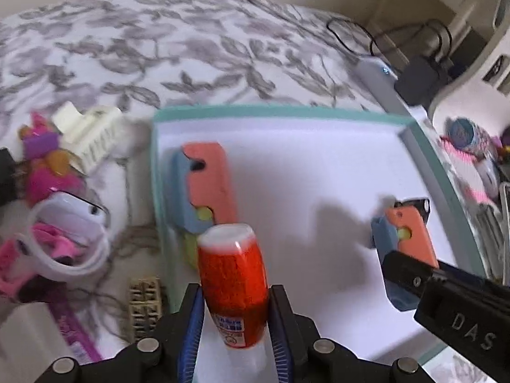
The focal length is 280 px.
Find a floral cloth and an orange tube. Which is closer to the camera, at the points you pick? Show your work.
Floral cloth: pixel (89, 45), depth ≈ 25.9 cm
Orange tube: pixel (233, 278), depth ≈ 10.6 cm
Compare the depths: 10.6 < 25.9
Closer to the camera: orange tube
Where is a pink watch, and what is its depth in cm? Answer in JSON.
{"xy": [34, 262], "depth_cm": 12.5}
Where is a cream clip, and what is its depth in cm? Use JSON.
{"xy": [89, 131], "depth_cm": 18.0}
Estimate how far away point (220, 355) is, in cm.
16.2
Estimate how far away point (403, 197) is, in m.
0.25
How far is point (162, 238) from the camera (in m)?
0.17
